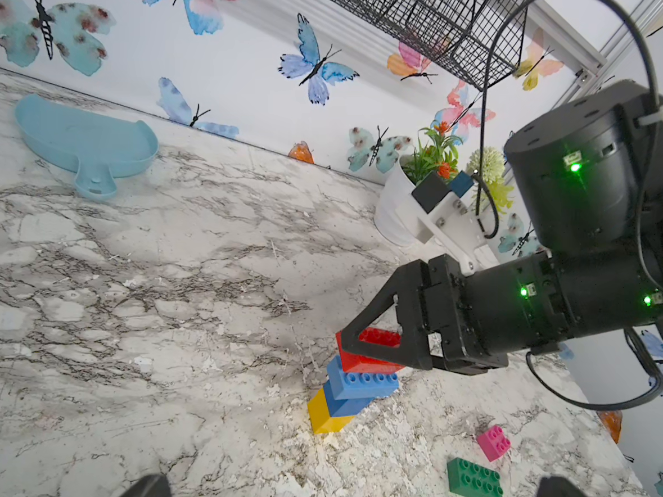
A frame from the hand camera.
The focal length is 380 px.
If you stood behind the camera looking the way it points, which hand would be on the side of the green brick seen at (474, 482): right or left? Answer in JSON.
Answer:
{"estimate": "right"}
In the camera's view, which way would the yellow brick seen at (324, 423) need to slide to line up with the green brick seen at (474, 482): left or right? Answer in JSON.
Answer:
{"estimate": "right"}
